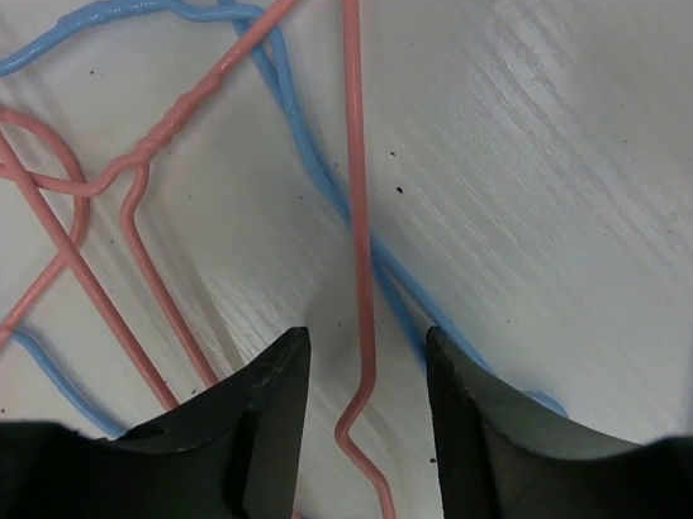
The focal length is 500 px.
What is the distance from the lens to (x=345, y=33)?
0.441ft

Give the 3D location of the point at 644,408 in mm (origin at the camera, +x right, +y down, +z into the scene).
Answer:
(92, 46, 147)

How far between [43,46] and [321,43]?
0.269 ft

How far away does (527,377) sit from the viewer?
0.15 metres

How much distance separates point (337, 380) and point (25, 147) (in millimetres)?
121

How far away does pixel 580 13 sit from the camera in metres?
0.13

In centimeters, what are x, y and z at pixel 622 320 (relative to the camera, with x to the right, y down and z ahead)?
(8.1, 1.8, 14.2)

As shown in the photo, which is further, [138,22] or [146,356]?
[146,356]

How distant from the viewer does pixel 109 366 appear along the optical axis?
167 millimetres

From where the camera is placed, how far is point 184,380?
165 millimetres

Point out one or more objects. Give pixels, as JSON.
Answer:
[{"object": "single pink wire", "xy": [356, 225]}, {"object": "blue wire", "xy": [324, 180]}]

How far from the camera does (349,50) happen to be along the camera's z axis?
135 millimetres

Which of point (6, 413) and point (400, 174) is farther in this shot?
point (6, 413)

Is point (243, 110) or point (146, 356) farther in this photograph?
point (146, 356)

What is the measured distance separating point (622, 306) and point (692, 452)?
0.410 ft

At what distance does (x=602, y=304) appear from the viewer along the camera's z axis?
142mm

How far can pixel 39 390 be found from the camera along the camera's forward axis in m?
0.17

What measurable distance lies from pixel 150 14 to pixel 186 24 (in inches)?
0.43
